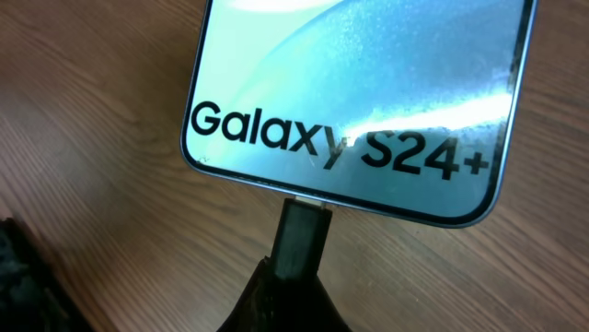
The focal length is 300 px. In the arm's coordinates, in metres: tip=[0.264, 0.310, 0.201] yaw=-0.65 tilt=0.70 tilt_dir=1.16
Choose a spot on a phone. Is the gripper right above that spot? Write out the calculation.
Phone: pixel (352, 98)
Going straight down, the gripper lands at: (334, 251)
Error right in the picture ≈ 0.021 m
Error up in the picture ≈ 0.045 m
Picture right, in the arm's axes = (cos(yaw), sin(yaw)) = (cos(-0.65), sin(-0.65)) = (0.796, -0.605)
Picture up, in the arm's axes = (-sin(yaw), cos(yaw)) = (0.605, 0.796)
Move = error right × picture right + error up × picture up = 0.021 × (0.796, -0.605) + 0.045 × (0.605, 0.796) = (0.044, 0.023) m
Goal = tip + move = (0.264, 0.310) + (0.044, 0.023) = (0.308, 0.333) m
Length of the move = √(0.044² + 0.023²) = 0.050 m
Lined up (within 0.02 m)? 0.050 ≥ 0.02, so no
